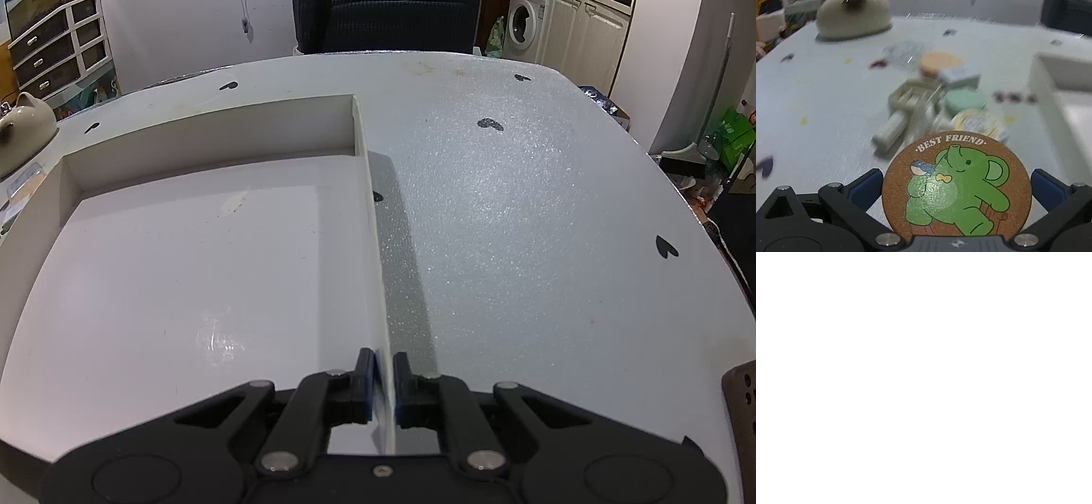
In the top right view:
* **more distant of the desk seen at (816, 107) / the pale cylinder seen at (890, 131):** desk
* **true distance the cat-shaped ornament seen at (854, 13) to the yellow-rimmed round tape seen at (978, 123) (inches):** 14
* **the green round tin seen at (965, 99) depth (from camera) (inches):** 11
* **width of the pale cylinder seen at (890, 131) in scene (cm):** 2
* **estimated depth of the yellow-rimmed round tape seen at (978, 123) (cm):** 24
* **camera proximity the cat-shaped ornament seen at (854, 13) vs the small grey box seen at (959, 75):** small grey box
